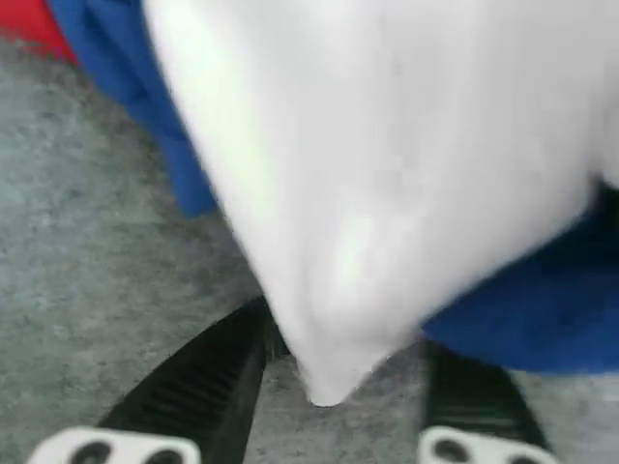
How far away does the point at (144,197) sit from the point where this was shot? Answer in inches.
about 4.1 in
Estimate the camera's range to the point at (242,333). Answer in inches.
about 4.3 in
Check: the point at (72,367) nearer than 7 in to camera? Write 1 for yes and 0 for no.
1
